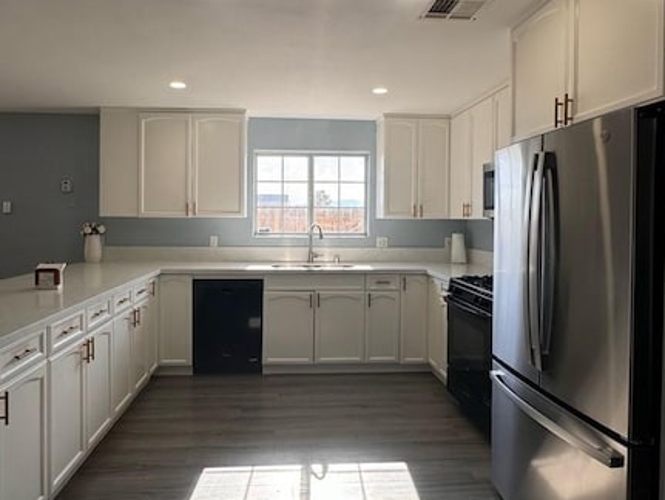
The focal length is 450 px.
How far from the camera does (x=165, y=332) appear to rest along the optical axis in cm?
373

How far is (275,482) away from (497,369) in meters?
1.21

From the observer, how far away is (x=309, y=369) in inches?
154

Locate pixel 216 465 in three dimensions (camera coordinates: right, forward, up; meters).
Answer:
(-0.62, 2.45, -1.13)

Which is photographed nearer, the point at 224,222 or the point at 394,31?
the point at 394,31

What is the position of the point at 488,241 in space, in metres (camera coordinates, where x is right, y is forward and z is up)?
(1.39, 4.18, 0.09)

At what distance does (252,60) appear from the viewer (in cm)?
267

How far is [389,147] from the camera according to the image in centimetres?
416

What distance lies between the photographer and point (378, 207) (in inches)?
169

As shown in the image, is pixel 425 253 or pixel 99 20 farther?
pixel 425 253

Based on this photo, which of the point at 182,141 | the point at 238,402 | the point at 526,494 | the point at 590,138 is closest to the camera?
the point at 590,138

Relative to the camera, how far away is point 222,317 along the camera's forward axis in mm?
3778

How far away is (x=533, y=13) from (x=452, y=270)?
7.51 feet

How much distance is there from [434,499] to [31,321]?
194 cm

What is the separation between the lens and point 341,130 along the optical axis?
14.7ft

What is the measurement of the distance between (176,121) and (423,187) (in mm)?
2312

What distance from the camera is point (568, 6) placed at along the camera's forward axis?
1768mm

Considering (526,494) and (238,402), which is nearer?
(526,494)

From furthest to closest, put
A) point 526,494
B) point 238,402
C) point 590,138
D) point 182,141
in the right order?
1. point 182,141
2. point 238,402
3. point 526,494
4. point 590,138

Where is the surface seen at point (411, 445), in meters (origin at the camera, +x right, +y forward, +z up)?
(0.45, 2.73, -1.12)

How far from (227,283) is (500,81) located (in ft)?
8.47

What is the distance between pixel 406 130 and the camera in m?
4.16

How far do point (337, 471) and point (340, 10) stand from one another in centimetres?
227
